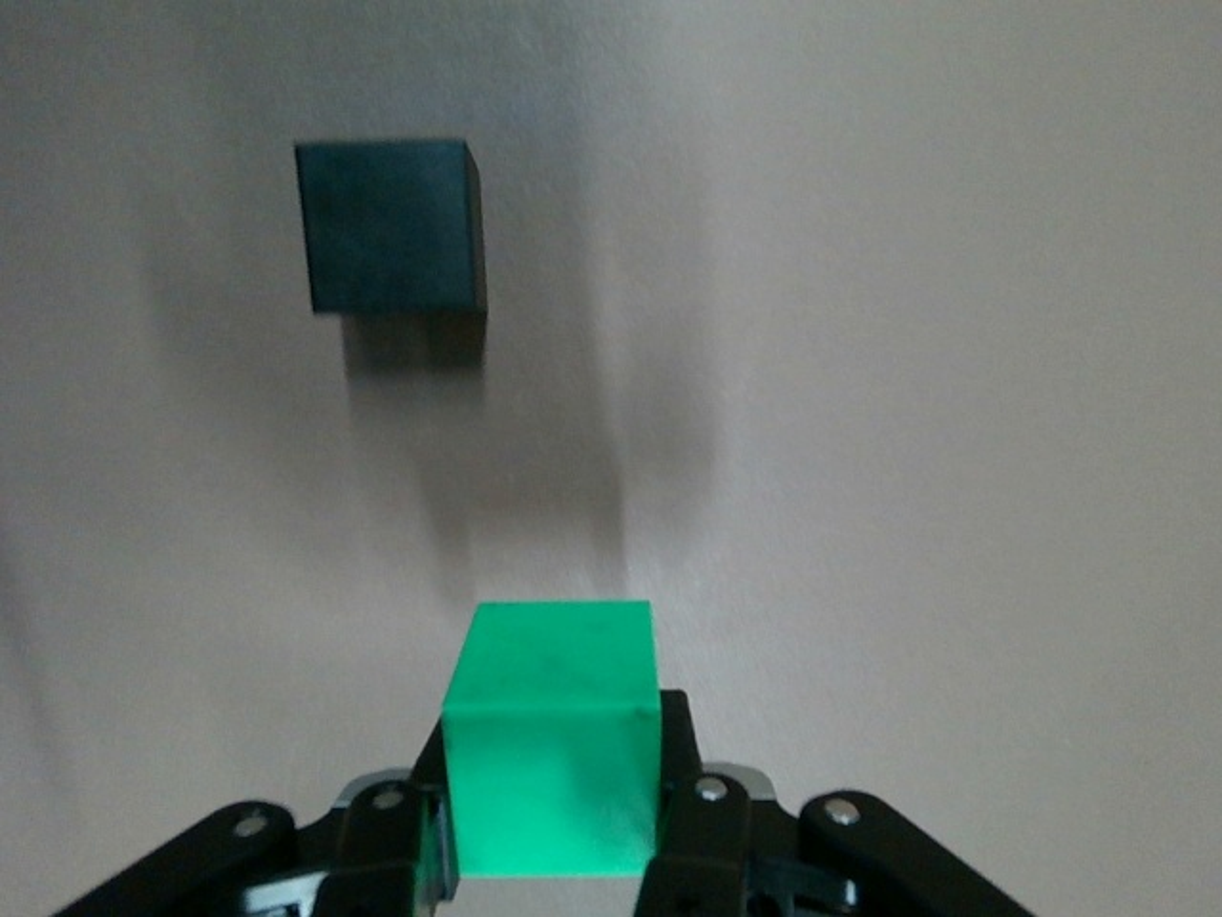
<question>Does the green cube located at (x=552, y=753) measure less than 15 mm from side to side? True or false?</question>
<answer>False.</answer>
<question>Tell me the distance from the camera to the green cube located at (x=552, y=753). Roughly is fine.</question>
<answer>~120 mm.</answer>
